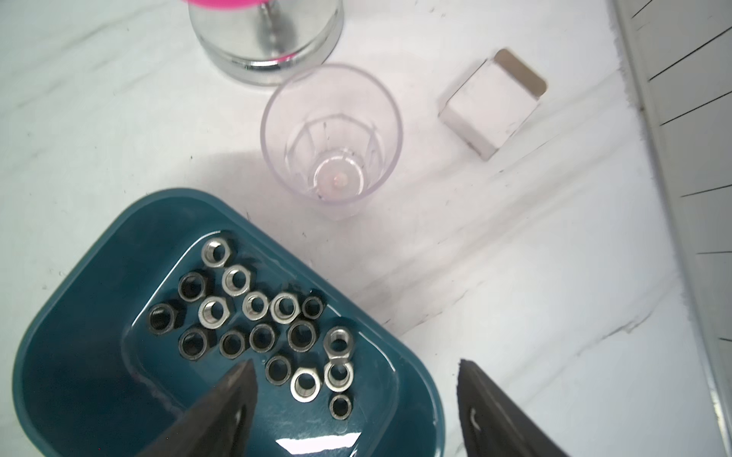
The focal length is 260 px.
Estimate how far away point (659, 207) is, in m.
0.238
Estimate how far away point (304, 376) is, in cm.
20.5
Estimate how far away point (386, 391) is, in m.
0.206
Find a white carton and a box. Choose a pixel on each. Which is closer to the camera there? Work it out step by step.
White carton: at (491, 107), depth ≈ 22.6 cm
Box: at (79, 285), depth ≈ 16.7 cm
Compare the depths: 16.7 < 22.6
Answer: box
